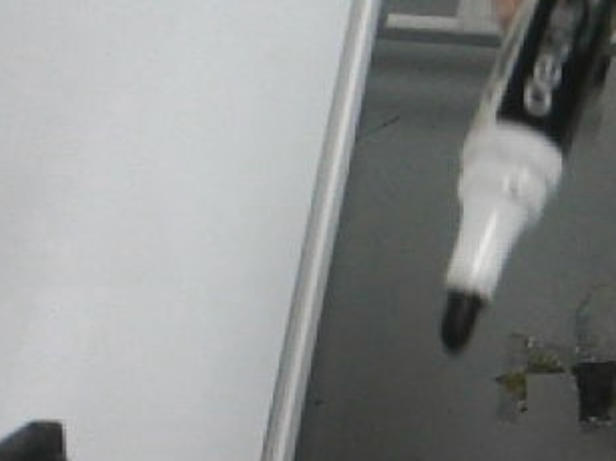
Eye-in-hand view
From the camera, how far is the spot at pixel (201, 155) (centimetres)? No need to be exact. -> About 41 cm
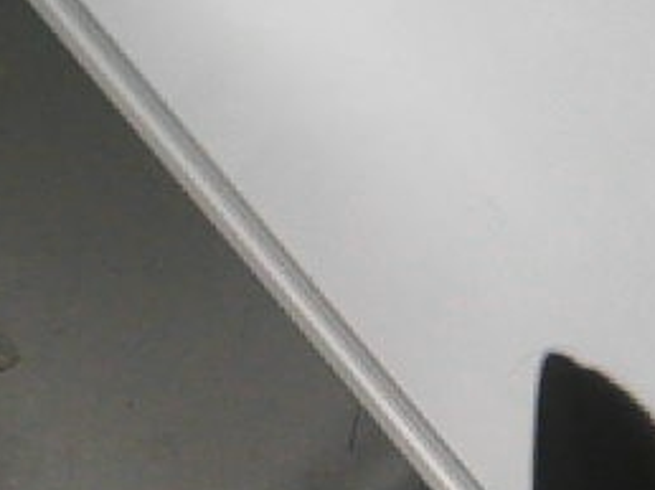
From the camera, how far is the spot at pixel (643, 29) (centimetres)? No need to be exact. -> About 32 cm
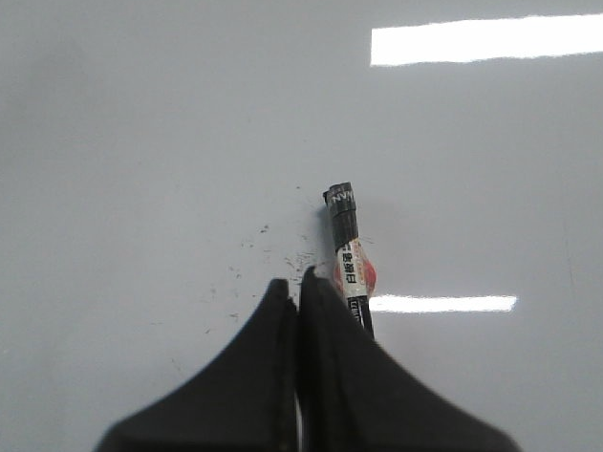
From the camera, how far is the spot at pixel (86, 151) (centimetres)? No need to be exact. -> About 37 cm
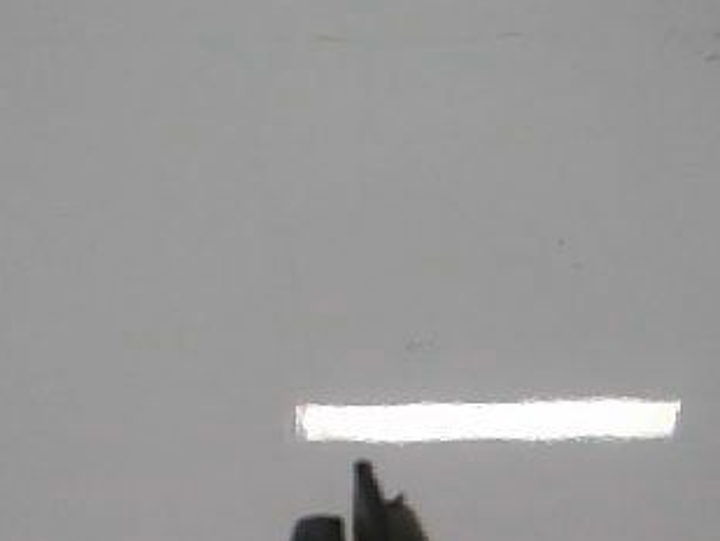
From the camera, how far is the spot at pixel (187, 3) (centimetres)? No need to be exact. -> About 36 cm
